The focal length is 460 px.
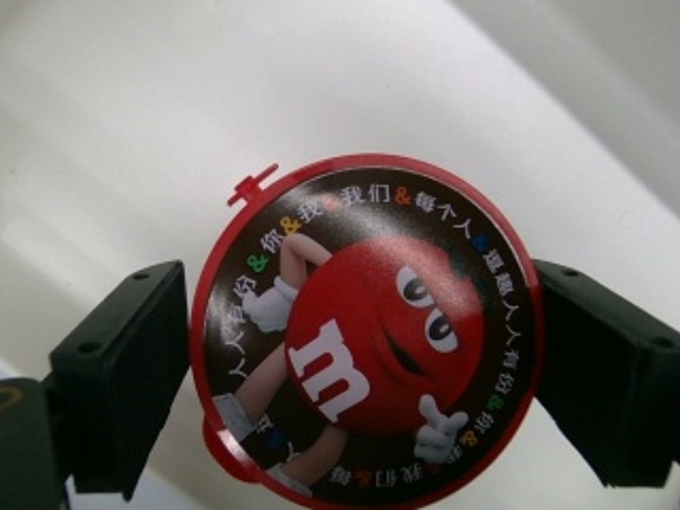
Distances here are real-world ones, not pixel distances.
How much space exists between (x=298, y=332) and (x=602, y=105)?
6.40 inches

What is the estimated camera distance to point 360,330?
0.071 m

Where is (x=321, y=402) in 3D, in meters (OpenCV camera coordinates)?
(-0.003, 0.022, 0.070)

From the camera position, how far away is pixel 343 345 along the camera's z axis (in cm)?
7.0

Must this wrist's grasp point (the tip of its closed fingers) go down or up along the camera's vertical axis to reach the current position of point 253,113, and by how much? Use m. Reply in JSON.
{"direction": "up", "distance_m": 0.053}

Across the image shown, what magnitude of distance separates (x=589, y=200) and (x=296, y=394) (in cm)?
15.2

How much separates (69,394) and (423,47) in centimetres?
15.3

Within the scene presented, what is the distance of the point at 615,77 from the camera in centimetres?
17.5

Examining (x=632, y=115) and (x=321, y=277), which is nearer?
(x=321, y=277)

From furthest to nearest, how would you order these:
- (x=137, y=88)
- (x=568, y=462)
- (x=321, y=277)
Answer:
(x=568, y=462) > (x=137, y=88) > (x=321, y=277)

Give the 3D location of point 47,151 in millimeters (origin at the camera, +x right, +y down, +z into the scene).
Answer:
(-91, -32, 138)

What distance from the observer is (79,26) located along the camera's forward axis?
139 millimetres

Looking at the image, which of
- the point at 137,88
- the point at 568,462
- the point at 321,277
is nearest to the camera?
the point at 321,277

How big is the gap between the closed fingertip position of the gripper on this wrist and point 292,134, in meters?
0.065

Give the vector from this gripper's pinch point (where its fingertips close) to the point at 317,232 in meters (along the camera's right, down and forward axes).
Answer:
(-0.005, -0.010, -0.042)

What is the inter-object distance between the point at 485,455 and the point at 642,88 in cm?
16.3

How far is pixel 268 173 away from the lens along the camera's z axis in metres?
0.151

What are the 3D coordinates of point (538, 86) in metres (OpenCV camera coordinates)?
(0.072, -0.062, 0.173)

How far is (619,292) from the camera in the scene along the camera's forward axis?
18.1cm

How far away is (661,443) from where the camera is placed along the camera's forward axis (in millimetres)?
70

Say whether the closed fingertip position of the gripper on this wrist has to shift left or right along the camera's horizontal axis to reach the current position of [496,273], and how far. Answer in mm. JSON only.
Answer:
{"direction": "right", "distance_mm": 23}

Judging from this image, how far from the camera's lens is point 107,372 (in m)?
0.060

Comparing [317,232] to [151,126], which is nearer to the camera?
[317,232]

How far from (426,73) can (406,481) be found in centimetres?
13.6

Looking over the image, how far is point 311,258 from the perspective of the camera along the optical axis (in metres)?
0.071

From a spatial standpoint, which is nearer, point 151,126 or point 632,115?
point 151,126

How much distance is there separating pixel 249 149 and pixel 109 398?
105mm
